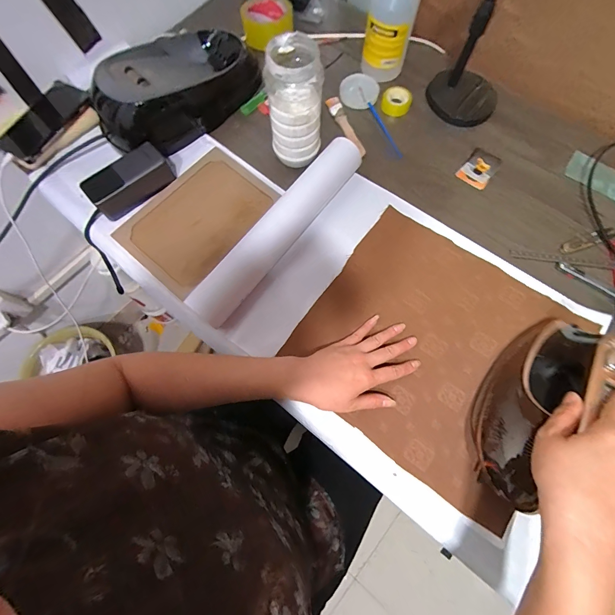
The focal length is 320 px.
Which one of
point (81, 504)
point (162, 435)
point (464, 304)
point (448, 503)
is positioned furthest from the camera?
point (464, 304)

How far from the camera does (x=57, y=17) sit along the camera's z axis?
66.8 cm

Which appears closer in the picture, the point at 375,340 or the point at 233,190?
the point at 375,340

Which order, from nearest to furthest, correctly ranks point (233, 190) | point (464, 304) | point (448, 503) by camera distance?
point (448, 503) < point (464, 304) < point (233, 190)

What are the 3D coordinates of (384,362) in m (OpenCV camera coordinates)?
(0.104, 0.075, 0.439)

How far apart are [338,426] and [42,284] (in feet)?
2.62

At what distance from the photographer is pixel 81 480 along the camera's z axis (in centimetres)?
22.7

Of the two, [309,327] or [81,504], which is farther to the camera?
[309,327]

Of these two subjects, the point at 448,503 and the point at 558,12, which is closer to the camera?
the point at 448,503

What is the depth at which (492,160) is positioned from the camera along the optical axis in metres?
0.56

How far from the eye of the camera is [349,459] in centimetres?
43.1

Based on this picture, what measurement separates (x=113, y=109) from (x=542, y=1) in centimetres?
72.0

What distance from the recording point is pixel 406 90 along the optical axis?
1.951 ft

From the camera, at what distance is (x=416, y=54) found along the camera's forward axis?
0.62m

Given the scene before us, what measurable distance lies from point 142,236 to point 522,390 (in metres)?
0.58

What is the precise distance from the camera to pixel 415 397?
441 mm

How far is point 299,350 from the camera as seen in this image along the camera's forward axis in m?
0.46

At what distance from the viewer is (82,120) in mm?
547

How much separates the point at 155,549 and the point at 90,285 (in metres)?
0.90

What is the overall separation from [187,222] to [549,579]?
1.907 ft

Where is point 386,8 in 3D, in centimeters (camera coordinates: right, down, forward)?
(12.5, -47.3, 51.4)

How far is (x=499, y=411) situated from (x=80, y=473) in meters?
0.43

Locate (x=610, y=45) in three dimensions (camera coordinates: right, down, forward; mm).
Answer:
(502, -433, 537)
